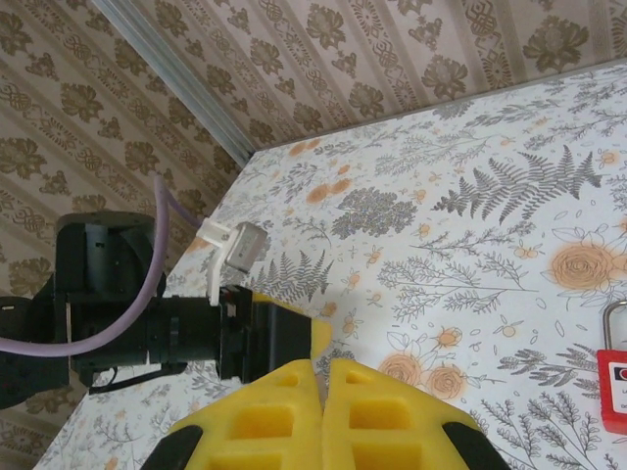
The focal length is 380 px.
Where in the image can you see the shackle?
(617, 324)

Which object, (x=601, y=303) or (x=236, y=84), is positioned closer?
(x=601, y=303)

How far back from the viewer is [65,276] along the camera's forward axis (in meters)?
0.268

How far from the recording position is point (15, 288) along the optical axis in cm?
60.0

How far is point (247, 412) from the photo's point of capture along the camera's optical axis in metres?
0.071

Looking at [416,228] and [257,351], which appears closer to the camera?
[257,351]

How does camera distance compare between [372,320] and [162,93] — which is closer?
[372,320]

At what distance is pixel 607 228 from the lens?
309mm

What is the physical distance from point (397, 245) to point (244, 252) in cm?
18.2

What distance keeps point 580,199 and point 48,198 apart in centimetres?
74.7

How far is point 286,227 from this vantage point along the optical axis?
1.910 feet

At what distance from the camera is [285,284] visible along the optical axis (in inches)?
19.47

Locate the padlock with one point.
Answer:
(614, 387)

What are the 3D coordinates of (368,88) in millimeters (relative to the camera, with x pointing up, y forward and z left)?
(244, 636, -87)

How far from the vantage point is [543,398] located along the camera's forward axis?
260 millimetres

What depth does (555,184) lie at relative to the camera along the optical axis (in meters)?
0.364

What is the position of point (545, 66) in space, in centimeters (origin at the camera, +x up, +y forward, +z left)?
(21.8, 48.9, -29.6)

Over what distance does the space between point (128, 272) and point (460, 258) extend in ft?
0.963

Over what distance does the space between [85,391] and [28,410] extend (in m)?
0.081
